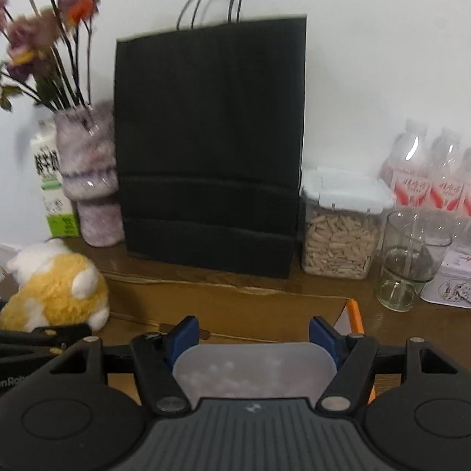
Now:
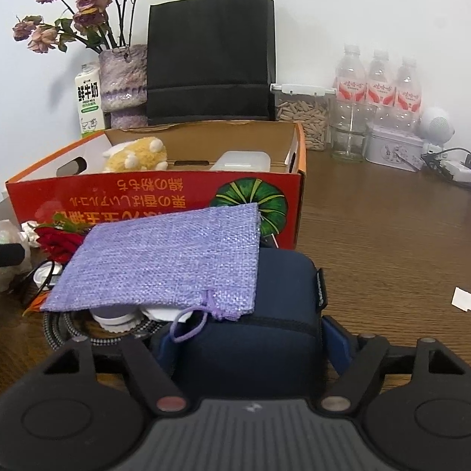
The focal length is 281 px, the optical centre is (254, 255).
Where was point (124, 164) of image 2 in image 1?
hidden
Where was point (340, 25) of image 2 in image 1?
[398, 82]
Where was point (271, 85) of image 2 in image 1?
[302, 189]
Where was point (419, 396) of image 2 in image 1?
on the gripper
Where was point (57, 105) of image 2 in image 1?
[24, 163]
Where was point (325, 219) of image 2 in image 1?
out of view
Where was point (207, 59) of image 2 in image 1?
[203, 138]
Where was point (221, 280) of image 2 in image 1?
out of view
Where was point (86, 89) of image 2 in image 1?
[44, 159]
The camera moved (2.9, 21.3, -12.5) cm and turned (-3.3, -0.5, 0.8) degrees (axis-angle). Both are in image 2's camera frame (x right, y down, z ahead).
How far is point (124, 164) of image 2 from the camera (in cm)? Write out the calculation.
Match in image 1: hidden, so can't triangulate
Estimated depth ≈ 30.8 cm
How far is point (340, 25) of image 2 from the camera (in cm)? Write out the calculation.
Match in image 1: (398, 82)
Lens distortion: too large to triangulate
Estimated depth ≈ 41.9 cm
